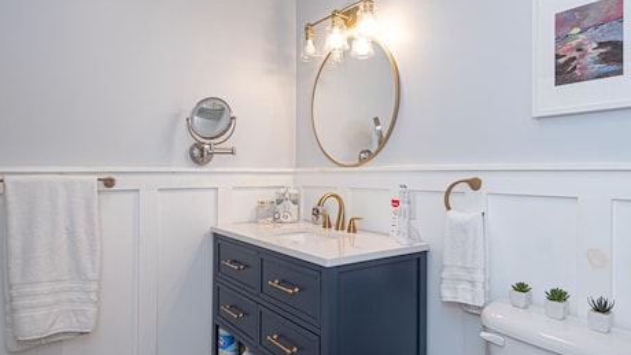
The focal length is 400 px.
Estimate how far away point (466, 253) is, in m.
1.479
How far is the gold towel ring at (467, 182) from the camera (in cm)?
151.5
